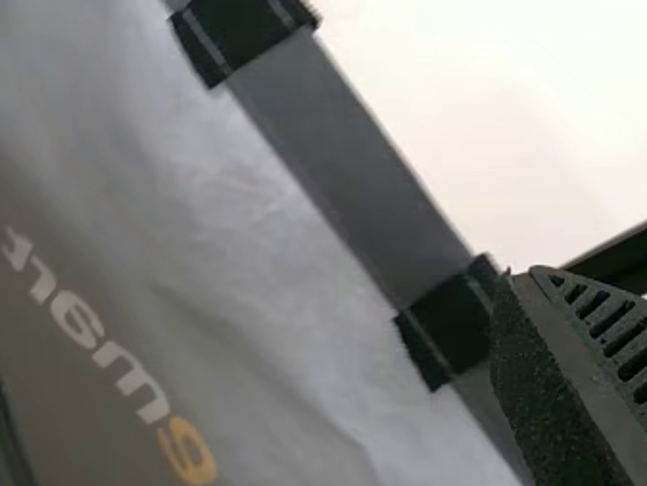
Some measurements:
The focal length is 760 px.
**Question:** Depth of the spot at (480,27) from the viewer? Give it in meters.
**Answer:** About 0.533 meters

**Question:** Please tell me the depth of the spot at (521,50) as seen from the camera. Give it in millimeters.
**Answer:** About 520 millimeters

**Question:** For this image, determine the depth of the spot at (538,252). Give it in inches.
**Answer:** About 22.0 inches

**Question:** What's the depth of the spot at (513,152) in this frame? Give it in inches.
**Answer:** About 21.6 inches

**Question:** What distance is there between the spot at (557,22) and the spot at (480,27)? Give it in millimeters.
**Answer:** About 56 millimeters

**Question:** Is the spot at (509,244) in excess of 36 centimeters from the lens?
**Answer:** Yes

